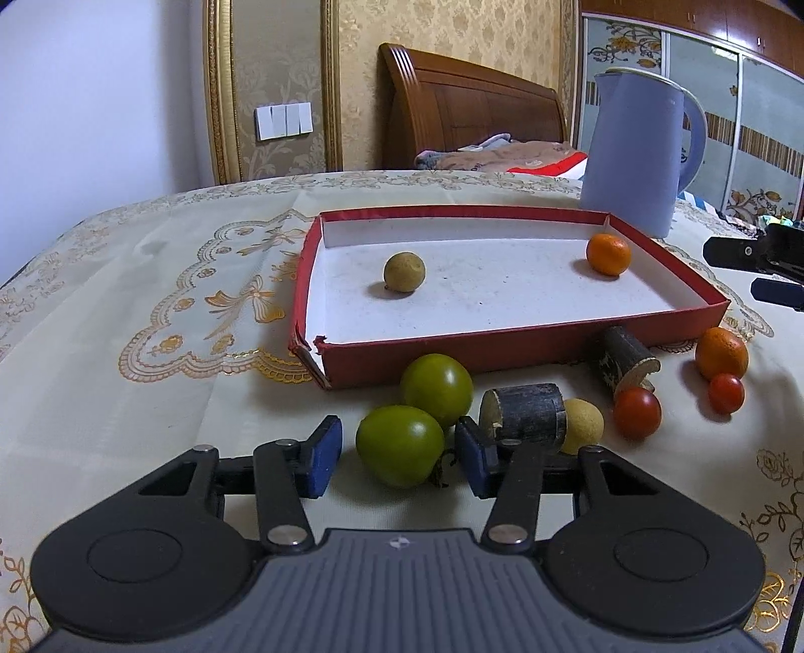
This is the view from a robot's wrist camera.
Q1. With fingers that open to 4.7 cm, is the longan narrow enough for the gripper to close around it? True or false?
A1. True.

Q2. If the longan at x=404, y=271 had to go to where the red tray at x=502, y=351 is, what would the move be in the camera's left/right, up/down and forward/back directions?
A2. Right: 5.0 cm, down: 5.2 cm, back: 6.7 cm.

